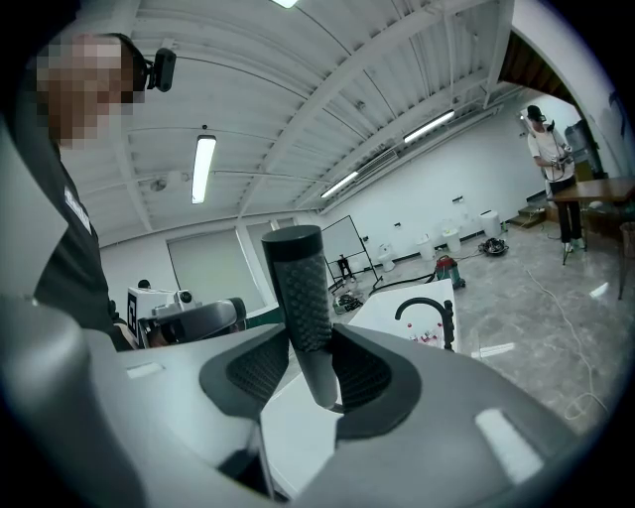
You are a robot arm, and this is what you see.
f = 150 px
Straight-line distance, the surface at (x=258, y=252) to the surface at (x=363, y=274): 3250 mm.
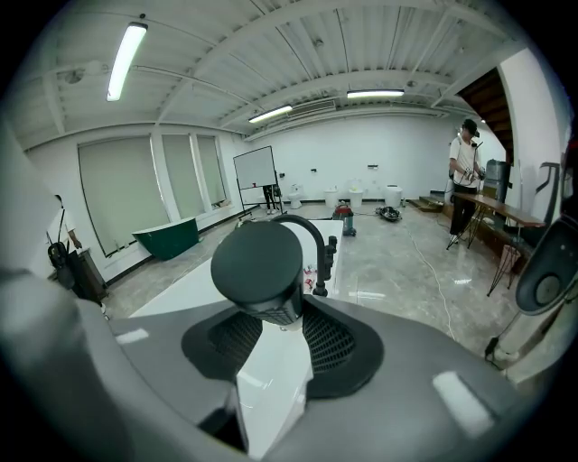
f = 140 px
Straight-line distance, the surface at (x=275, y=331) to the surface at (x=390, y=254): 1587 mm.
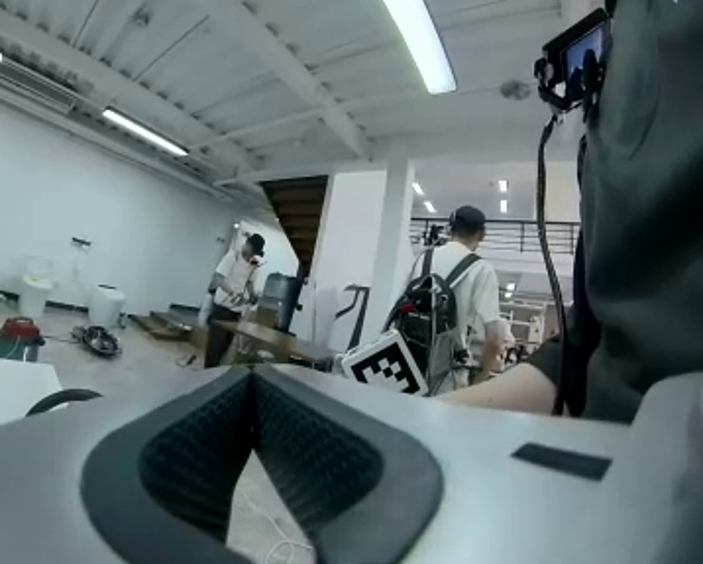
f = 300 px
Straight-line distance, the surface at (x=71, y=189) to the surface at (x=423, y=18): 4725 mm.
